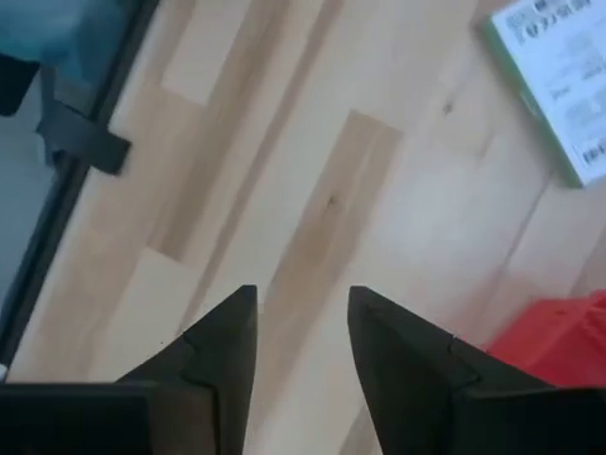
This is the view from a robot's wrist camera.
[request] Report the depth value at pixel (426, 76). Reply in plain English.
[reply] Maybe 10.6 inches.
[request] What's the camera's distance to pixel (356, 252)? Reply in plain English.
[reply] Maybe 10.8 inches.
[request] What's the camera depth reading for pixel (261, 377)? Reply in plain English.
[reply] Roughly 10.9 inches from the viewpoint.
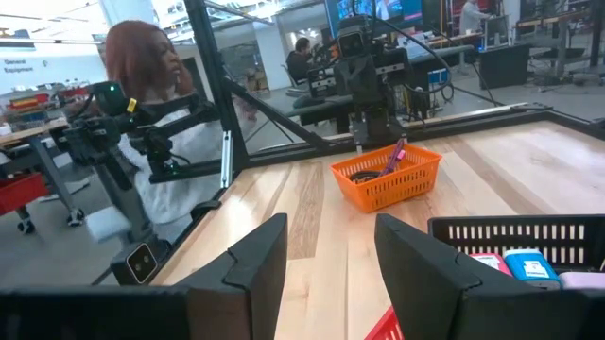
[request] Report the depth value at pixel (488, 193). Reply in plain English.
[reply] Maybe 17.8 inches.
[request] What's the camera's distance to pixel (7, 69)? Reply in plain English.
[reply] Maybe 139.3 inches.
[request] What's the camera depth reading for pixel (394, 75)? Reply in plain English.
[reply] Roughly 21.8 inches from the viewpoint.
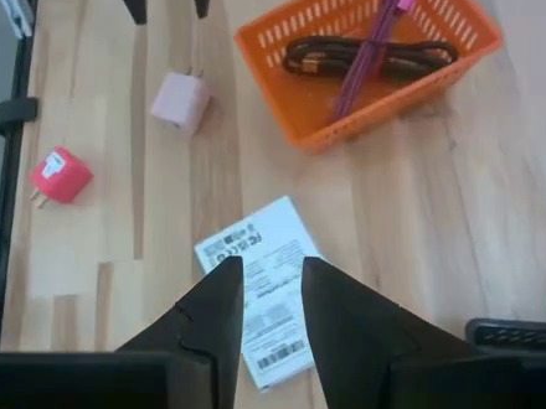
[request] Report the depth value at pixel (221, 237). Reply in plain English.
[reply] Maybe 12.4 inches.
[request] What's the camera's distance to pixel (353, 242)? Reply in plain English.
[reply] Maybe 12.3 inches.
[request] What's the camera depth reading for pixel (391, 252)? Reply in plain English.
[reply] Roughly 12.0 inches from the viewpoint.
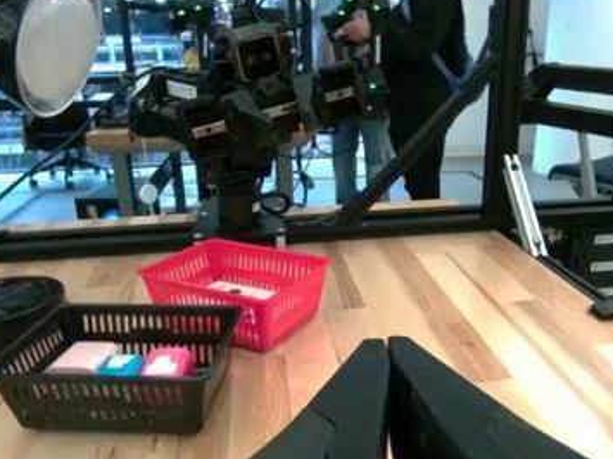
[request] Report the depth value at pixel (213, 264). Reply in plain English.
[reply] Maybe 23.1 inches.
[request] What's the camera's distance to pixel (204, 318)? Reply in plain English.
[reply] Maybe 17.9 inches.
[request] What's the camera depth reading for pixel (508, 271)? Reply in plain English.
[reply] Roughly 25.5 inches from the viewpoint.
